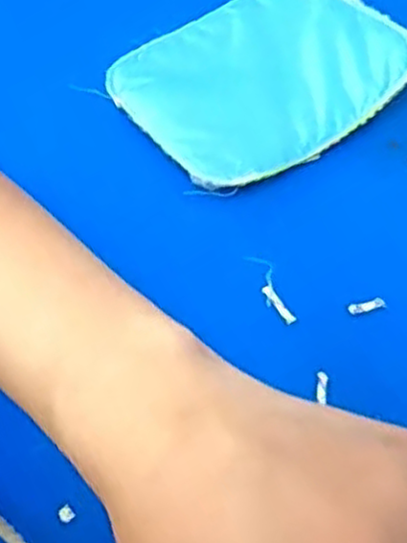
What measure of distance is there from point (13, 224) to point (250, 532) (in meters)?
0.140

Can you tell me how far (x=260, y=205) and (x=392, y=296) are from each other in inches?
3.81

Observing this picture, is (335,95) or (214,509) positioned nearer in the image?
(214,509)

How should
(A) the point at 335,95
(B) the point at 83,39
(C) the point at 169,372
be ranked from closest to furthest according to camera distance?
1. (C) the point at 169,372
2. (A) the point at 335,95
3. (B) the point at 83,39

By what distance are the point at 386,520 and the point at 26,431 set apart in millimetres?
259

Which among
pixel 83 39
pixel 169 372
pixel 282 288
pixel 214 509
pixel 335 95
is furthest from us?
pixel 83 39

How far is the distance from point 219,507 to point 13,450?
224mm

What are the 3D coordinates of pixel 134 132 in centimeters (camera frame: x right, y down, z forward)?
(-4.8, -9.5, 49.2)

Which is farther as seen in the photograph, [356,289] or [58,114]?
[58,114]

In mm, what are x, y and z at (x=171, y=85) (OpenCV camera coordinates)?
(-23, -130, 503)

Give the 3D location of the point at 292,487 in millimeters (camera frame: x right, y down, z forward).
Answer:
(20, 50, 177)

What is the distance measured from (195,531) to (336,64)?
41.6 cm

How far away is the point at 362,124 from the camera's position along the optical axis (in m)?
0.507

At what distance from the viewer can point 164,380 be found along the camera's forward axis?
0.216 meters

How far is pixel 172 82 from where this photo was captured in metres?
0.505

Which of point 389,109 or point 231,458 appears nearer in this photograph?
point 231,458

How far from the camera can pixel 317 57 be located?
532 mm

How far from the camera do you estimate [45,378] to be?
228 mm

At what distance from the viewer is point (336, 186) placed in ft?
1.617

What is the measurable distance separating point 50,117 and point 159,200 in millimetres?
119

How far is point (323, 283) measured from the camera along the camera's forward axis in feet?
1.505

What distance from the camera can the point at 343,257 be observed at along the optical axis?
1.541 ft

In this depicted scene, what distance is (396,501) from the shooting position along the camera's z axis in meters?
0.166
